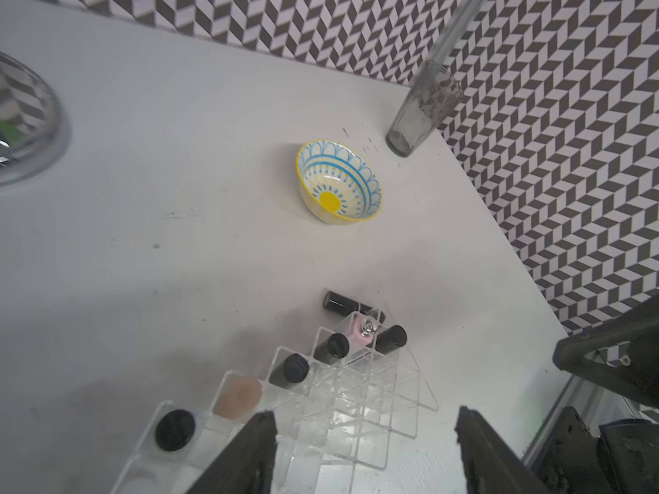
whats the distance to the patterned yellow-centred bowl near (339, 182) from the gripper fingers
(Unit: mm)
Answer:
roughly 359 mm
